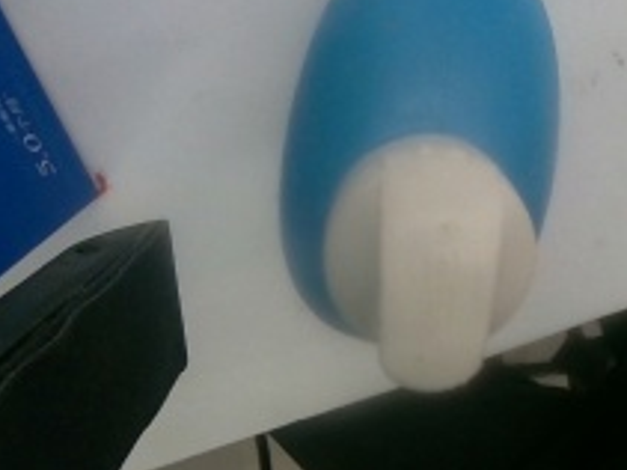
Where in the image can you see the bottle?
(423, 138)

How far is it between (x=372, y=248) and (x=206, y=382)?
0.841 feet

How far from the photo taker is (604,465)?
18.58 inches

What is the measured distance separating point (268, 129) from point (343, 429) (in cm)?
29.6

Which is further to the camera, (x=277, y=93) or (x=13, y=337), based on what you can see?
(x=277, y=93)

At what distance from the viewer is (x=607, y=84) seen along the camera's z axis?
0.861ft

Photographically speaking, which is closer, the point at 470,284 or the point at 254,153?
the point at 470,284

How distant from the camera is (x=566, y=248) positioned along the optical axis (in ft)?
0.960

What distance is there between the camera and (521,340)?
313mm

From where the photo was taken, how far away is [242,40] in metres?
0.269

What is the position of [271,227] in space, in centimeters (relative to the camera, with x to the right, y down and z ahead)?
(-1.8, -0.4, 30.1)

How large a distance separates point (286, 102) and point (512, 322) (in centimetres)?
15.1

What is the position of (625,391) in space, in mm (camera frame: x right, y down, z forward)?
(247, 125, 485)

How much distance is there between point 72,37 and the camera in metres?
0.275

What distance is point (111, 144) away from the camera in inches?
11.46

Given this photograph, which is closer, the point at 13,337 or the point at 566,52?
the point at 13,337

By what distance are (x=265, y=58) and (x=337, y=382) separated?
16.1 cm

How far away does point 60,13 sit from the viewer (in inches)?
10.70
